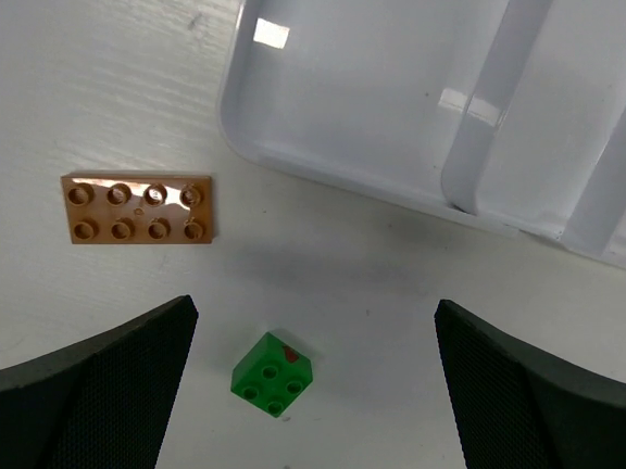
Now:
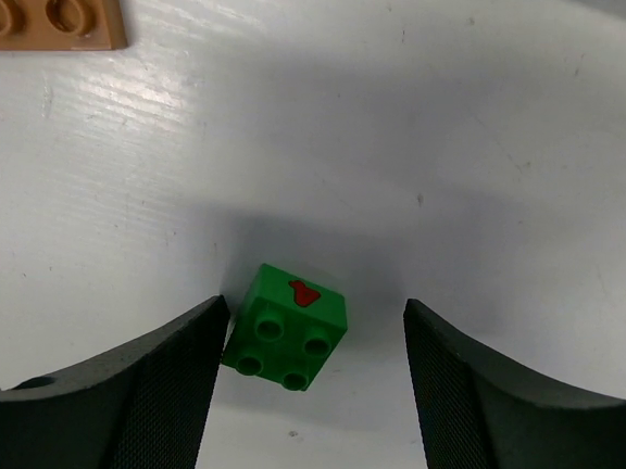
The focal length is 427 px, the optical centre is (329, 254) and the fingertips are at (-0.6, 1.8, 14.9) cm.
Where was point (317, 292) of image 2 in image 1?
[297, 355]
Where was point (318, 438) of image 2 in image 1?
out of view
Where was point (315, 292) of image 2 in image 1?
[296, 355]
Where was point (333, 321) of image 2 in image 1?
[304, 374]
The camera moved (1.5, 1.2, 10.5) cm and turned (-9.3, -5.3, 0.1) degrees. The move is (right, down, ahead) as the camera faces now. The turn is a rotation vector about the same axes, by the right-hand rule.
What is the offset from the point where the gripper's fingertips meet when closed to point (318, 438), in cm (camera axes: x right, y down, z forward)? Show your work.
In image 1: out of view, so can't triangulate
Depth ≈ 18.7 cm
Right of the camera = (x - centre x) * depth / focal length = (318 - 329) * 18.7 / 427 = -0.5 cm
Down from the camera = (y - centre y) * depth / focal length = (438 - 254) * 18.7 / 427 = 8.1 cm
Offset = (right, down, depth) - fingertips = (-0.5, 8.1, 18.7) - (-0.6, 1.8, 14.9) = (0.1, 6.3, 3.8) cm
Would closing now pinch that exact spot? no
